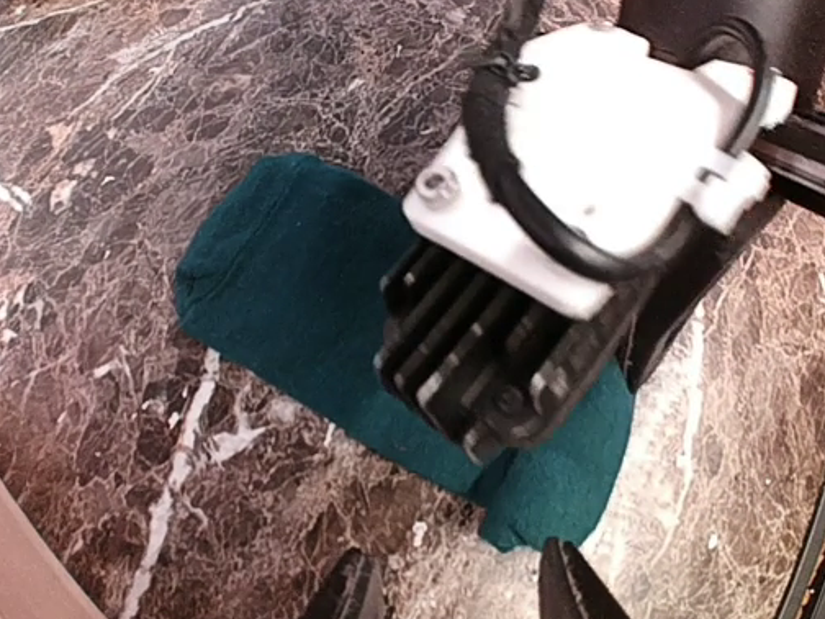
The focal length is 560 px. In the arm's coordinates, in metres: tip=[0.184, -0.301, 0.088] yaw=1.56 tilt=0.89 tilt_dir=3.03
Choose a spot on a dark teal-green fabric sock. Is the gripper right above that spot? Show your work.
Dark teal-green fabric sock: pixel (277, 277)
Going straight down, the gripper lands at: (426, 553)
Offset right in the picture ≈ -0.053 m
Offset up in the picture ≈ 0.089 m
Picture right, in the arm's axes = (cos(yaw), sin(yaw)) = (cos(1.56), sin(1.56)) = (0.011, 1.000)
Picture up, in the arm's axes = (-sin(yaw), cos(yaw)) = (-1.000, 0.011)
Move = offset right · picture right + offset up · picture up = -0.053 · (0.011, 1.000) + 0.089 · (-1.000, 0.011) = (-0.090, -0.052) m
New position = tip + move = (0.184, -0.301) + (-0.090, -0.052) = (0.094, -0.353) m
Length of the move = √((-0.090)² + (-0.052)²) = 0.104 m
Lined up (within 0.02 m)? 0.104 ≥ 0.02, so no
